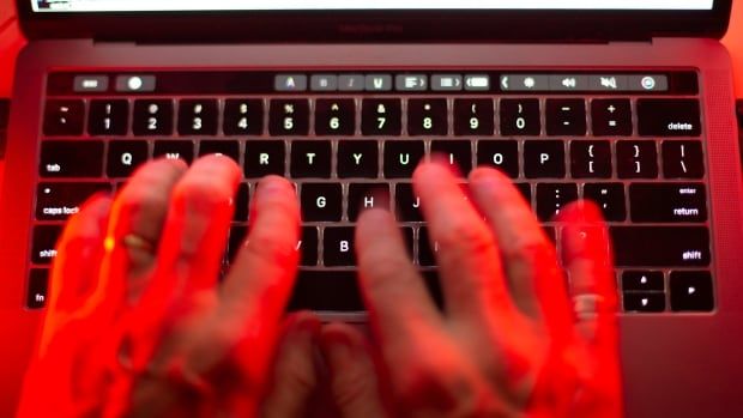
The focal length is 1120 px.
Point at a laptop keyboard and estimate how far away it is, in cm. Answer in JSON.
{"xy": [386, 147], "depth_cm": 45.9}
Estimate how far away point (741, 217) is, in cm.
45.0
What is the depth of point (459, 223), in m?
0.411
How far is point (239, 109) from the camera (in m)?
0.464
